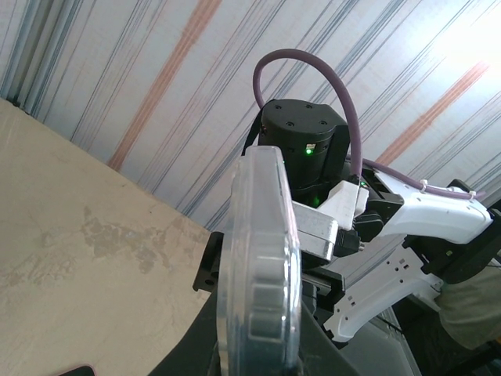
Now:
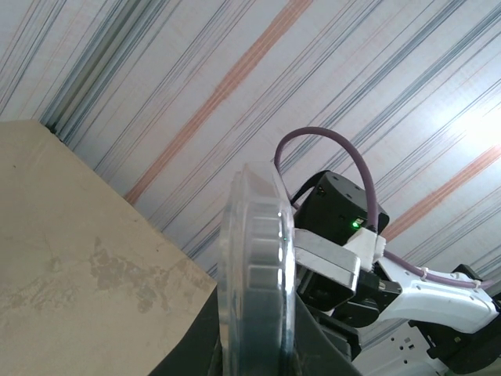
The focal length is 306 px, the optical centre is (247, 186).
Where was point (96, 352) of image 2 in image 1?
[105, 315]
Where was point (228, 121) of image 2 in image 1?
[202, 67]
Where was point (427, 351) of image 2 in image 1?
[421, 268]
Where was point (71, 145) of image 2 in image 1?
[40, 117]
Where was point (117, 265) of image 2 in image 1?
[111, 231]
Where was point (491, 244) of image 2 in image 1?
[481, 161]
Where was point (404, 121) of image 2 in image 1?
[387, 42]
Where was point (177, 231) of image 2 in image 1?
[168, 191]
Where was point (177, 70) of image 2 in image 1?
[137, 16]
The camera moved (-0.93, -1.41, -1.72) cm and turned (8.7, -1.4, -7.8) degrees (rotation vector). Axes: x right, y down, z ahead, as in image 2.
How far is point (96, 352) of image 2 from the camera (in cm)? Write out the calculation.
In image 1: (105, 315)
Lens distortion: small
Without the rotation = (105, 315) rotated by (-8.7, 1.4, 7.8) degrees = (83, 350)
Parallax in x = 83 - 96 = -13 px
Pixels from centre = 83 - 247 = -164 px
Depth = (focal length * move right - pixels from centre * move ahead) / parallax = (306 * (-0.93) - (-164) * (-1.72)) / (-13) = (-284.58 - 282.08) / (-13) = -566.66 / (-13) = 43.6 cm
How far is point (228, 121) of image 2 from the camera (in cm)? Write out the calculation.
In image 1: (202, 67)
Lens distortion: small
Without the rotation = (202, 67) rotated by (-8.7, 1.4, 7.8) degrees = (224, 114)
Parallax in y = 114 - 121 = -7 px, too small to triangulate
Depth by eye ~ 71.9 cm
